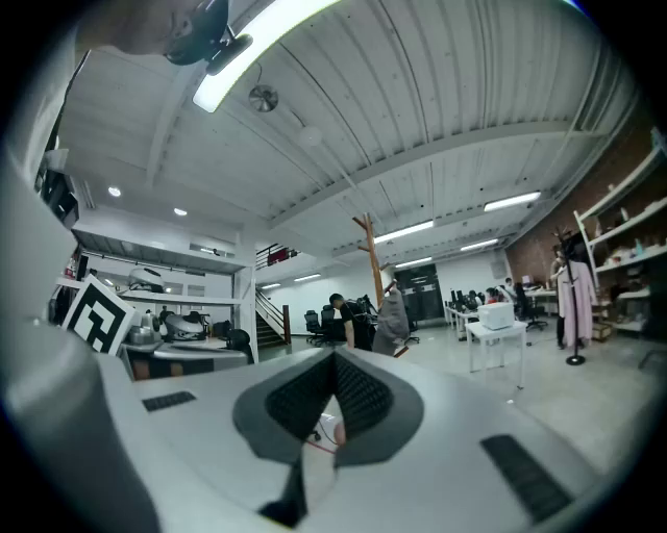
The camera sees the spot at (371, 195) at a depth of 2.258 m.
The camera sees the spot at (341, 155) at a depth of 1.572 m.
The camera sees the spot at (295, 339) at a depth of 5.033 m.
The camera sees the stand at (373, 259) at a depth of 0.690 m.
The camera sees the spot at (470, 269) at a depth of 4.134 m.
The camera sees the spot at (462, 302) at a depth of 2.864 m.
